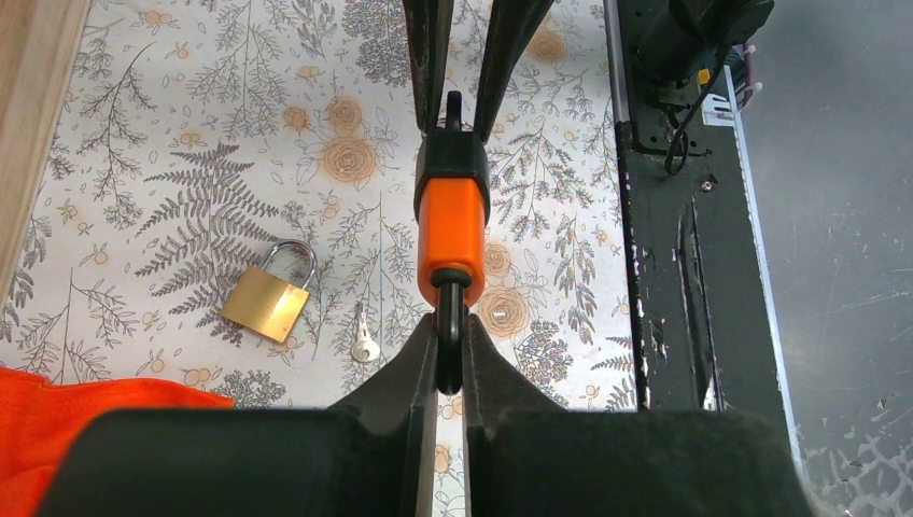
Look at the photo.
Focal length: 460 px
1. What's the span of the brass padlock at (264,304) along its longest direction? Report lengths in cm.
~7.3 centimeters
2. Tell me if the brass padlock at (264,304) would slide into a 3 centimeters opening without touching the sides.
no
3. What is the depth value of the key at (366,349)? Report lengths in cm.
~33.5 centimeters
